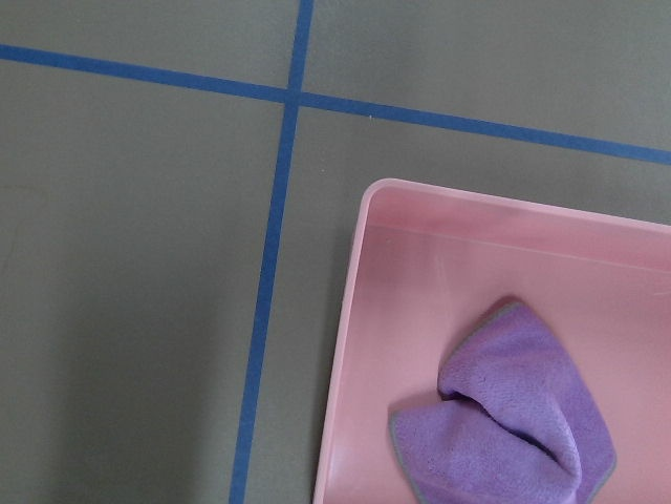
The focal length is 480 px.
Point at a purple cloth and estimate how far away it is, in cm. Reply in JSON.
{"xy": [503, 415], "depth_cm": 29.4}
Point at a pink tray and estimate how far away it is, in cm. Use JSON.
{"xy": [351, 358], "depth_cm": 33.7}
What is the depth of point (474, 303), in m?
0.35
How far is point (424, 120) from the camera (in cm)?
35.3
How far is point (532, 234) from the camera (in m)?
0.31
